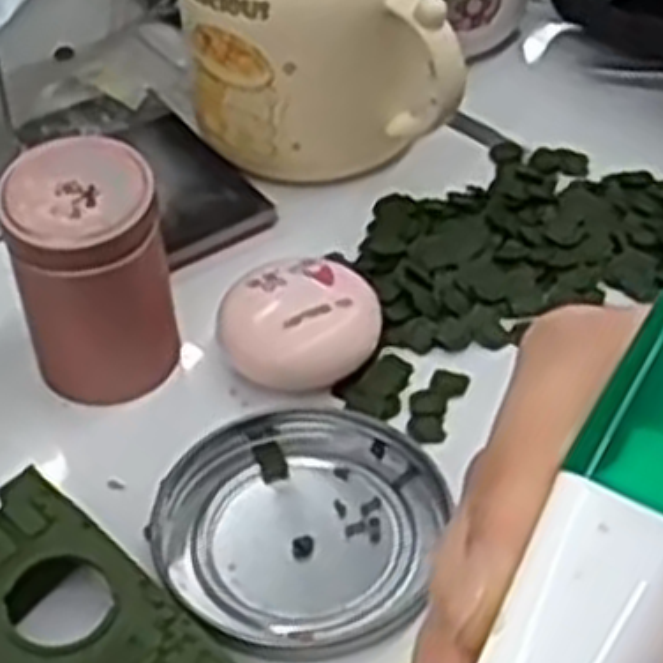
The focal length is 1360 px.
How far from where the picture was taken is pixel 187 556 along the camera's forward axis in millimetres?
368

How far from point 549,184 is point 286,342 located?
12.4 centimetres

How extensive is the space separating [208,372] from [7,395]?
0.205 ft

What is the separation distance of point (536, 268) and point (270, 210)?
94 millimetres

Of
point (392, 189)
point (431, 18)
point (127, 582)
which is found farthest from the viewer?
point (392, 189)

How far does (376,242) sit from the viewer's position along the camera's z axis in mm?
450

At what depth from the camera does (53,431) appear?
406mm

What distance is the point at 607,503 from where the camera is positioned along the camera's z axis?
0.532ft

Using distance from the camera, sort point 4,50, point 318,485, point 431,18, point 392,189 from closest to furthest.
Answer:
point 318,485, point 431,18, point 392,189, point 4,50

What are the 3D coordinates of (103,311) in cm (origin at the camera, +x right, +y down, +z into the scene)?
(-6.6, -0.6, 39.5)

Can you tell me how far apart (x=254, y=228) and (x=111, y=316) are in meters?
0.085

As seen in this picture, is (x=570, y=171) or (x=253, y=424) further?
(x=570, y=171)

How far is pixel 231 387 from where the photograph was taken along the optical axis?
1.361 ft

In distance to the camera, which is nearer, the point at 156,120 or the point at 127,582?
the point at 127,582

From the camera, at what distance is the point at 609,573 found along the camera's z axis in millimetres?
160

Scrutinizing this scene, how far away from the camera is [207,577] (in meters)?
0.363

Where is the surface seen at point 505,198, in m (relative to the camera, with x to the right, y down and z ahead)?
(0.059, -0.045, 0.463)

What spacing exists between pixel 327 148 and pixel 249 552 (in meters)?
0.159

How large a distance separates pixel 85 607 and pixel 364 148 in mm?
202

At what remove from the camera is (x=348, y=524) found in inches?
14.78

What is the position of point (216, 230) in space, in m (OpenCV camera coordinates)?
(-0.039, -0.034, 0.461)

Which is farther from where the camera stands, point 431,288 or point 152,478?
point 431,288

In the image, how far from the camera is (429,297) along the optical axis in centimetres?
43.2
